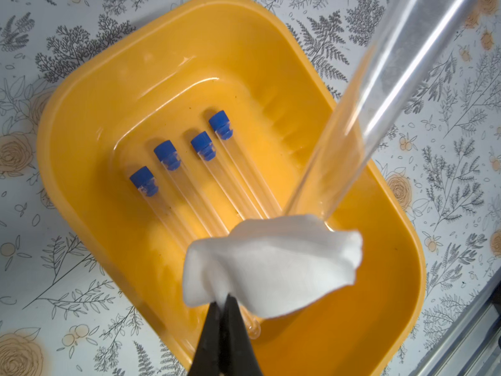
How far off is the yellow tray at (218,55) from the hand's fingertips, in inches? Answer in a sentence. The distance separating the yellow tray at (218,55) from the fingertips is 6.3 in.
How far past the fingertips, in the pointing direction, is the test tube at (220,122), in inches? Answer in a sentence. Along the tool axis, the test tube at (220,122) sits beyond the tool tip by 4.4 in.
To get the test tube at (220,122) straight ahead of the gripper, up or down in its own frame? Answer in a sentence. To aim directly at the test tube at (220,122), the end effector must shift, in its own frame, up.
